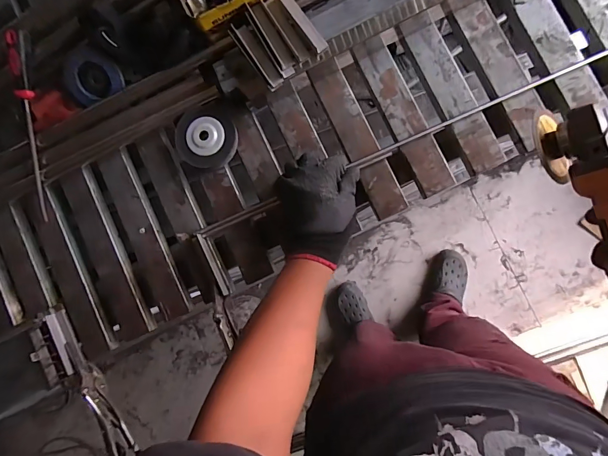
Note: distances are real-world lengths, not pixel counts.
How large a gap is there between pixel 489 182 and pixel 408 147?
94.6cm

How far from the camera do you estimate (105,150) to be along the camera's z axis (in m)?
0.606

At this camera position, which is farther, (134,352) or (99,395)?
(134,352)

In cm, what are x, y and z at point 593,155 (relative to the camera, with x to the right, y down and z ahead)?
(27.0, -6.8, 34.2)

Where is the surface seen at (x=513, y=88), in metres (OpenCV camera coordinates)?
(0.298, -0.199, 0.523)

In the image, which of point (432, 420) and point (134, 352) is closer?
point (432, 420)

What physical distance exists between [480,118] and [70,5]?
0.695 metres

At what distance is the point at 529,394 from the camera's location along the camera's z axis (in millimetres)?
349

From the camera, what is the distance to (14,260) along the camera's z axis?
61.7cm

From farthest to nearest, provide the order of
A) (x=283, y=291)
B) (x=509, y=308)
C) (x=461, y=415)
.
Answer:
1. (x=509, y=308)
2. (x=283, y=291)
3. (x=461, y=415)

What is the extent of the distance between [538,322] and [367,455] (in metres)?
1.236

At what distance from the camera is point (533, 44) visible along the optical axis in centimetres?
52.6

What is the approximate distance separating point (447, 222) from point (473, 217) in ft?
0.304

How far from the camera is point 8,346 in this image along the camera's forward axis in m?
0.608

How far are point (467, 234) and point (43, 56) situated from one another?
4.274 ft

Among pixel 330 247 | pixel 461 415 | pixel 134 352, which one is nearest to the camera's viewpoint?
pixel 461 415

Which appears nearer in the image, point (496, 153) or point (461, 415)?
point (461, 415)

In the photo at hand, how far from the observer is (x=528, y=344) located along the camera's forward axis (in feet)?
4.293

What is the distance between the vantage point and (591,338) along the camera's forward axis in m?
1.240

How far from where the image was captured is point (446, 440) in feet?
0.985

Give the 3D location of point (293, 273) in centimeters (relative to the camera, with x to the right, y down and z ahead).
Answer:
(-1.3, 5.8, 46.6)

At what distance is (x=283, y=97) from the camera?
56.5 cm

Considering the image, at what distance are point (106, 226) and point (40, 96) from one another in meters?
0.221
